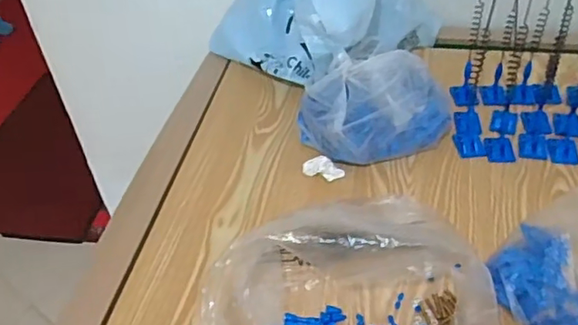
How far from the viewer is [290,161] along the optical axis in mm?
751

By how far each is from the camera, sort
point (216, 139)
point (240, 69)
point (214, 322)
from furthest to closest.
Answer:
point (240, 69) > point (216, 139) > point (214, 322)

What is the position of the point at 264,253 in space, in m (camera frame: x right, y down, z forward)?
(-0.026, 0.099, 0.606)

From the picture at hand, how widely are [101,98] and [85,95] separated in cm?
3.6

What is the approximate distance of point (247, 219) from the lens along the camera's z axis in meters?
0.680

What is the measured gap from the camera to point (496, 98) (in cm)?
81.6

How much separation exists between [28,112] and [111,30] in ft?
4.469

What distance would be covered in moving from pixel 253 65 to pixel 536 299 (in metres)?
0.543

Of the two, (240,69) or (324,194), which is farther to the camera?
(240,69)

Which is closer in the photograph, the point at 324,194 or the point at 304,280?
the point at 304,280

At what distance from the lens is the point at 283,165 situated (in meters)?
0.747

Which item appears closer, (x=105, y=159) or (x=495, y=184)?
(x=495, y=184)

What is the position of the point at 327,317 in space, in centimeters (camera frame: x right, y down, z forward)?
(4.0, 15.8, 57.0)

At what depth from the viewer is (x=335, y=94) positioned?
69.0 cm

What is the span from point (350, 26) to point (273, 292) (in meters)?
0.360

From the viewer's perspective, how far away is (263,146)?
0.777 metres

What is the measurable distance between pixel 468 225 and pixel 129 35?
96.7 cm

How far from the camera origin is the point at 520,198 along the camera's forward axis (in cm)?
67.9

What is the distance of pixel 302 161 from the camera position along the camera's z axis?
74.9 centimetres

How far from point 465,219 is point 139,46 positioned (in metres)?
0.949

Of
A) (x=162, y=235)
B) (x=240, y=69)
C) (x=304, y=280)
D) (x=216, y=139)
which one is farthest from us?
(x=240, y=69)

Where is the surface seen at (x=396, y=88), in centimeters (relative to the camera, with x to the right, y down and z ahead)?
(13.9, -9.6, 72.2)

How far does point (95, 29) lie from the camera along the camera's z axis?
129.5 centimetres
